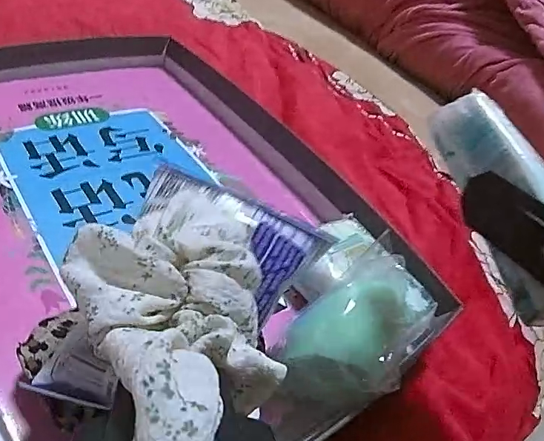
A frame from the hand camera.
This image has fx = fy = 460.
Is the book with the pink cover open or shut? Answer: The book is shut.
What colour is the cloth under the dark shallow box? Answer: Red
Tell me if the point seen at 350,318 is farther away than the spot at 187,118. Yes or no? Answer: no
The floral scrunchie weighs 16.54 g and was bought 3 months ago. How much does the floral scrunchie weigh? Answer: The floral scrunchie weighs 16.54 g.
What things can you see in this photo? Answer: A dark tray, a pink and blue book, a floral scrunchie, plastic-wrapped items and a red cloth
